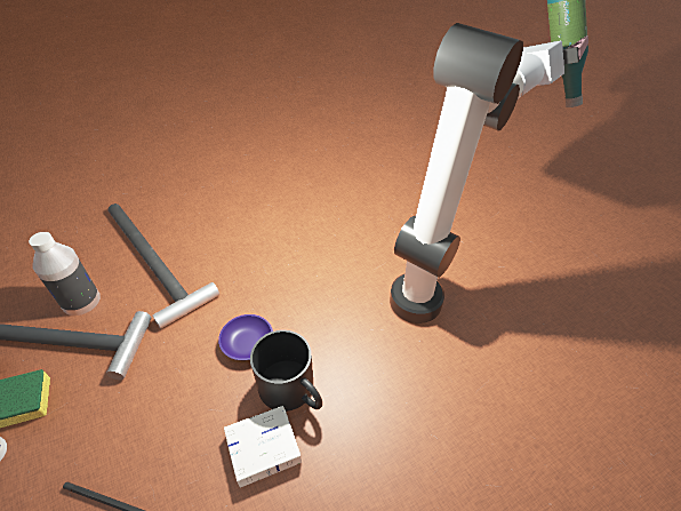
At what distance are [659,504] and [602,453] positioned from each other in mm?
81

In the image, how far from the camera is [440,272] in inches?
27.60

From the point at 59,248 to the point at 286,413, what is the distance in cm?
43.0

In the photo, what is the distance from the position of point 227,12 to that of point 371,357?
1474mm

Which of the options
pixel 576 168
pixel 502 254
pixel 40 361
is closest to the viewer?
pixel 40 361

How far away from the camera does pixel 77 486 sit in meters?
0.607

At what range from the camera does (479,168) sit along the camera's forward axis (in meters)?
1.081

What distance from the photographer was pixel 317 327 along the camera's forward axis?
0.784 metres

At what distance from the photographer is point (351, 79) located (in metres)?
1.364

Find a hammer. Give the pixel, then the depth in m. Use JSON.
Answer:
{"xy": [77, 340], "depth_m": 0.738}

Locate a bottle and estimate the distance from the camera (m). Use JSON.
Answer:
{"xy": [63, 274], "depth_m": 0.732}

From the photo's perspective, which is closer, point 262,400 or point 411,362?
point 262,400

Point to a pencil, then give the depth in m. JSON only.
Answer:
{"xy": [110, 501], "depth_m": 0.594}

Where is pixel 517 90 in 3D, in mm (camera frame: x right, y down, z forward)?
(258, -240, 692)

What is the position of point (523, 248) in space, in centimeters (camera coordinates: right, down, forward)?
(35.4, -1.3, 91.0)

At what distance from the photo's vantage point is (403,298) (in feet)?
2.565

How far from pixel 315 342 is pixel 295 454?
0.191 meters

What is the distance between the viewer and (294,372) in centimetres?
72.4

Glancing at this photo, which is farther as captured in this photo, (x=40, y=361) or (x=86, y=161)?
(x=86, y=161)

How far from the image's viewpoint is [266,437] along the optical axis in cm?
63.2
